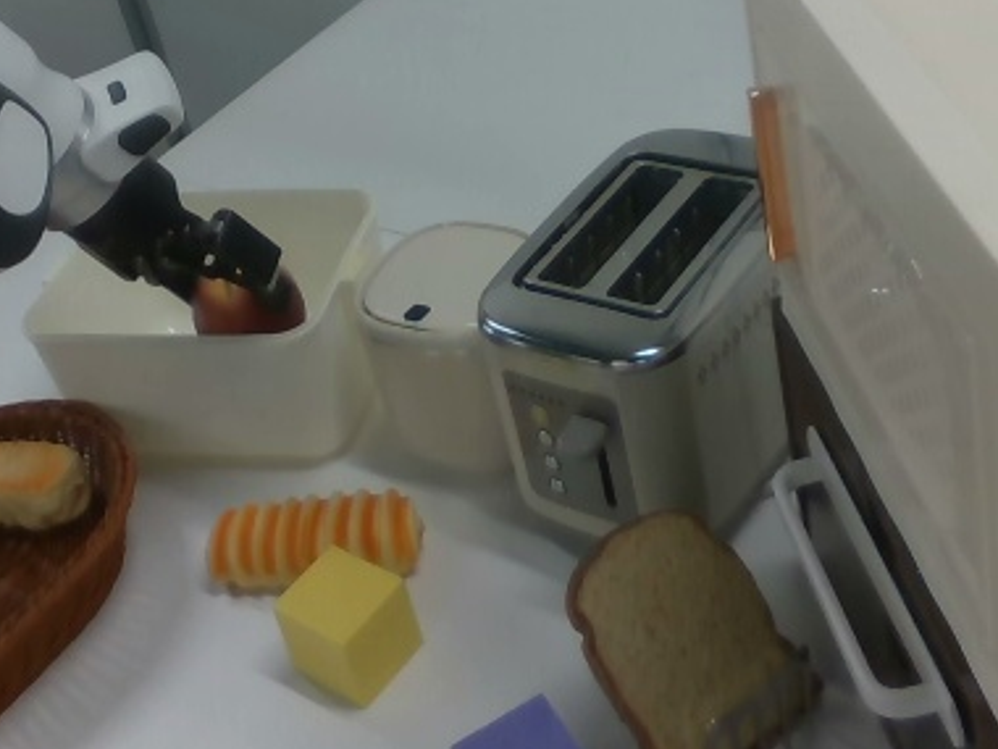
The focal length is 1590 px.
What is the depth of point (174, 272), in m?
1.157
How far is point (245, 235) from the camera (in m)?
1.057
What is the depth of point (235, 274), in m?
1.082
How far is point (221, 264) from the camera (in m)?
1.082
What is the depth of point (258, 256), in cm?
108.3
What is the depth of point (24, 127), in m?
0.912
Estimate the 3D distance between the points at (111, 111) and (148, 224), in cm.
8.6
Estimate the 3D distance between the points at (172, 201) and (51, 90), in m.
0.120
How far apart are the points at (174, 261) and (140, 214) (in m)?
0.055
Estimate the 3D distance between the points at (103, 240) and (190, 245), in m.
0.059
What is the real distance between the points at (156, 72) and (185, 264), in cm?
14.2
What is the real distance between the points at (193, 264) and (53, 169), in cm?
13.9
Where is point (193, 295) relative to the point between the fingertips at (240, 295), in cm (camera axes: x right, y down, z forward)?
-3.7, 0.1, 1.9
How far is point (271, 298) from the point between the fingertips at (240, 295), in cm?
5.1
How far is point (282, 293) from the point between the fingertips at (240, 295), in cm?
5.7
